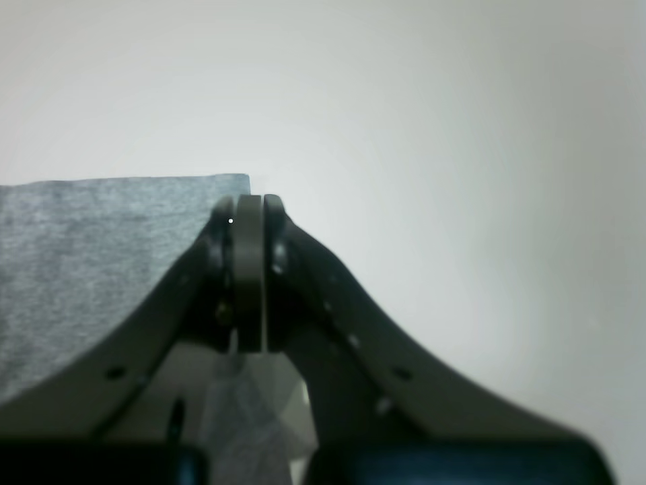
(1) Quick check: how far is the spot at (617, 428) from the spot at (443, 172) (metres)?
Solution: roughly 0.176 meters
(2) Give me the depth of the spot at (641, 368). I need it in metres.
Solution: roughly 0.238 meters
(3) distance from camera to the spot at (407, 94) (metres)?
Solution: roughly 0.230 meters
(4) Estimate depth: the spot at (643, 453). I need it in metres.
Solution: roughly 0.231 meters
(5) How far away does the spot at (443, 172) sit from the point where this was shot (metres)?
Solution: roughly 0.229 meters
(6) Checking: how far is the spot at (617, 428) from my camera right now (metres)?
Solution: roughly 0.229 meters
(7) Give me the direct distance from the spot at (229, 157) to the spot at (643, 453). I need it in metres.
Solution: roughly 0.291 meters
